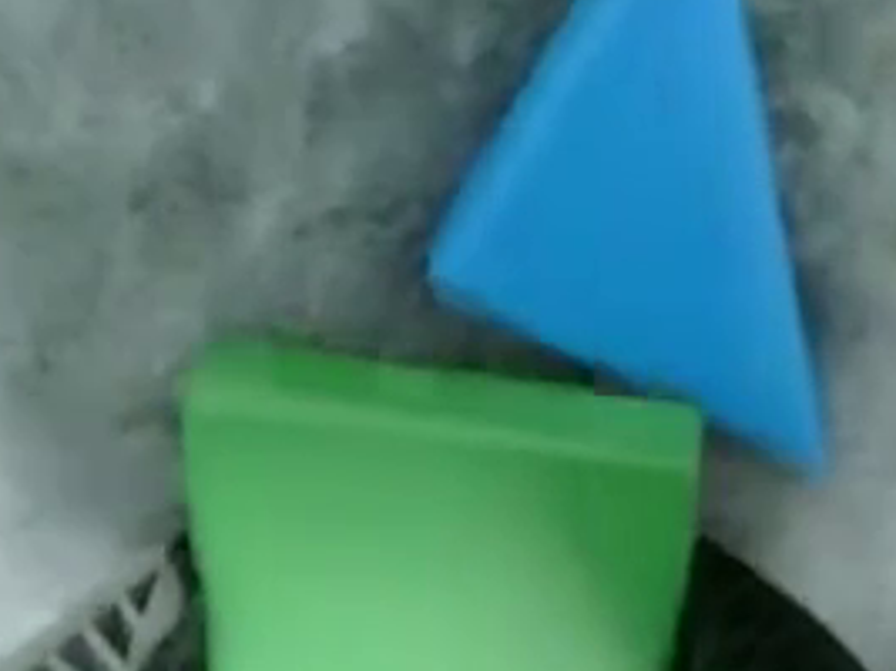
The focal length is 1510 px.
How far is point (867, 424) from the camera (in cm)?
12.4
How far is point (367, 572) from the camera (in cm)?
11.5
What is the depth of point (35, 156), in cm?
11.3
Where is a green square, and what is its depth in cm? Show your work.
Position in the image: (444, 551)
Opposite edges: (199, 559), (673, 633)
Size in the image = √((673 − 199)² + (633 − 559)²) = 480 px
Physical size ≈ 3.7 cm
Distance = focal length × physical size ÷ size in the image = 1510 × 3.7 ÷ 480 = 11.6 cm
